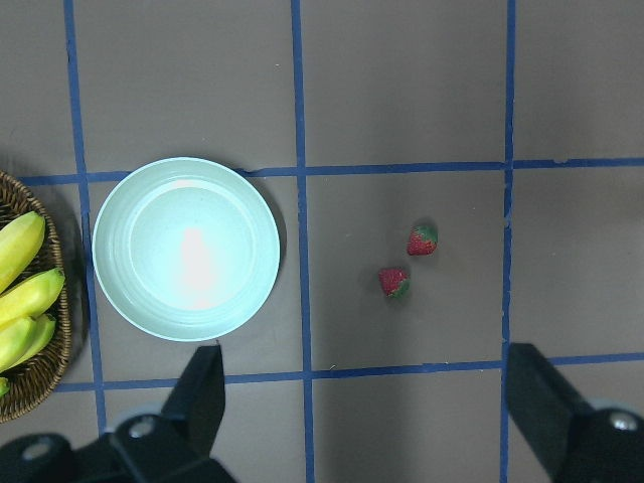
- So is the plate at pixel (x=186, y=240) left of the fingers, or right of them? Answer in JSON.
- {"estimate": "left"}
